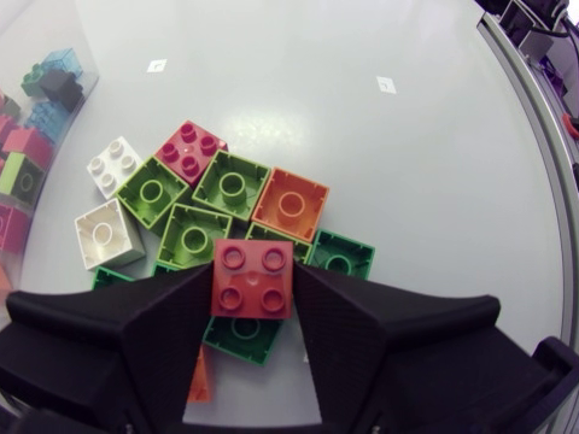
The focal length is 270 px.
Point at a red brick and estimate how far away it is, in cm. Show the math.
Pixel: (253, 277)
Endpoints: (251, 319), (254, 240)
Size in the image = sqrt((254 - 251)^2 + (319 - 240)^2) = 79 px
True size ≈ 3.2 cm
Distance = focal length * true size / size in the image = 270 * 3.2 / 79 = 10.9 cm
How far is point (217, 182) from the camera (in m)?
0.149
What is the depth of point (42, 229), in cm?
15.5
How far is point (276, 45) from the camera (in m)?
0.213
